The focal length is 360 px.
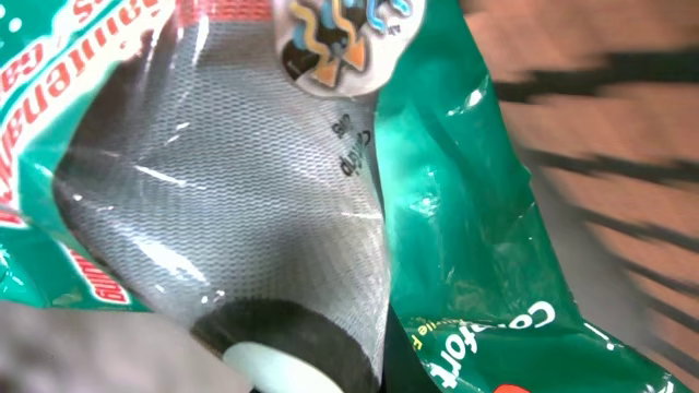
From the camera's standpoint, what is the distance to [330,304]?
0.070 metres

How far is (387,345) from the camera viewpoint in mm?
72
